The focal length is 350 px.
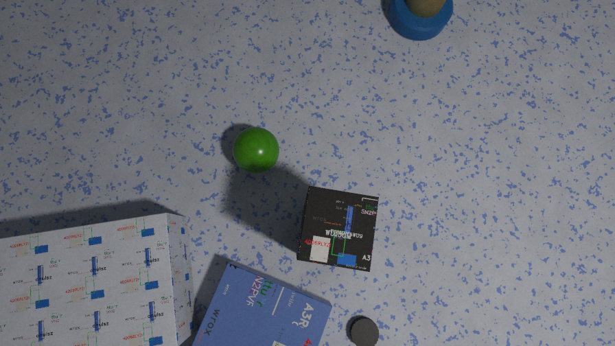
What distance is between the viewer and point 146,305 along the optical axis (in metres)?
0.417

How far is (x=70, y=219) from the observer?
1.700 feet

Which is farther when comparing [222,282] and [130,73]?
[130,73]

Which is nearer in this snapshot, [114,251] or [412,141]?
[114,251]

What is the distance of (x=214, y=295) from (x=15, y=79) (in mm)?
479

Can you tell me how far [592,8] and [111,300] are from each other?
900mm

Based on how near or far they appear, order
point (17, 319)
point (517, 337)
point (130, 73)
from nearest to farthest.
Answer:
1. point (17, 319)
2. point (517, 337)
3. point (130, 73)

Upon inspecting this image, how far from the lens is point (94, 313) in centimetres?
41.3

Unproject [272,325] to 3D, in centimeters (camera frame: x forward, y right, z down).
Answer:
(45.5, -4.7, 20.0)

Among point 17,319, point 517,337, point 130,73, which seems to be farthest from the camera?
point 130,73

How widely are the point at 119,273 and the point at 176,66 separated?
1.097ft

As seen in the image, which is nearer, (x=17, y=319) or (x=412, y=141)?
(x=17, y=319)

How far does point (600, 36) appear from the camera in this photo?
61.2 centimetres

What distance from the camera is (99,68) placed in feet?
1.859

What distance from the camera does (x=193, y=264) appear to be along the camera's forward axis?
51.2 cm

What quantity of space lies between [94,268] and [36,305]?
0.247ft

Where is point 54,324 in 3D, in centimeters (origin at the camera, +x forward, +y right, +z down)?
(41.0, -30.0, 18.0)

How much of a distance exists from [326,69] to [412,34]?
156 mm

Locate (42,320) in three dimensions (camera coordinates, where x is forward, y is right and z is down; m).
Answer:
(0.410, -0.314, 0.176)

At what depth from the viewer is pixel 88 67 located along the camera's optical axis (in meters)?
0.566

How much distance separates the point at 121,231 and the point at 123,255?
0.029m

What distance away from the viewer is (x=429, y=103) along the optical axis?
1.888ft

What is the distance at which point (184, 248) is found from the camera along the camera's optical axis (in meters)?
0.493
